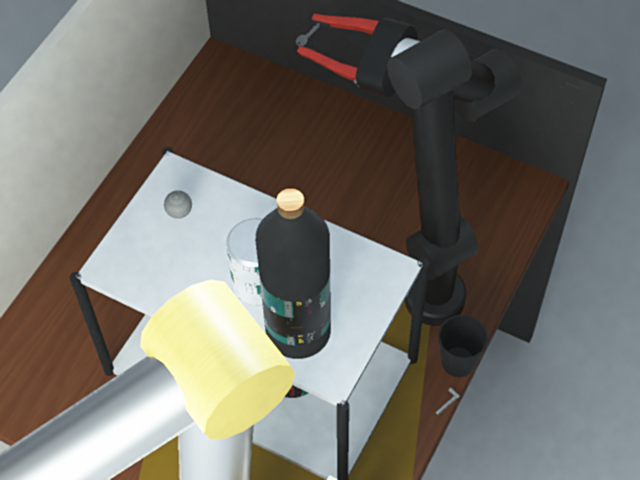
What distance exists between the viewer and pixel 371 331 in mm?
1632

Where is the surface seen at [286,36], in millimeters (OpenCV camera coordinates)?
(-60, -363, 2185)

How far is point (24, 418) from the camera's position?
1.89m

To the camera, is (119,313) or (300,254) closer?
(300,254)

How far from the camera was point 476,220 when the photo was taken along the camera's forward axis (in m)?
2.08

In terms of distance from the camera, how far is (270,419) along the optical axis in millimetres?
1875

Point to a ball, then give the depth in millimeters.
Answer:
(177, 204), 1700 millimeters

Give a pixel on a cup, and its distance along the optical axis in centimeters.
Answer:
(461, 344), 193.7 centimeters

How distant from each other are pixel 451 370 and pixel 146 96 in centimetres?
72.8

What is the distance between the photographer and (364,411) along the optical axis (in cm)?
188.0

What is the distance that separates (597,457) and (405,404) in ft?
2.48

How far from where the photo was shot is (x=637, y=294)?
268.7cm

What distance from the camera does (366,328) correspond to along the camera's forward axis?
1635 mm

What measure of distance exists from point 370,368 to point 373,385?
0.03 meters

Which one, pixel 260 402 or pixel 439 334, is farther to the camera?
pixel 439 334

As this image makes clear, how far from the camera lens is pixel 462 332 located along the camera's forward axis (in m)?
1.91

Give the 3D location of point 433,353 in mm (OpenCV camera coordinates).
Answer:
(180, 180, 1943)

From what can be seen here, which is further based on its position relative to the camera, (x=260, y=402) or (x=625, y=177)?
(x=625, y=177)

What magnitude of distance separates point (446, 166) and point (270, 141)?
554 mm
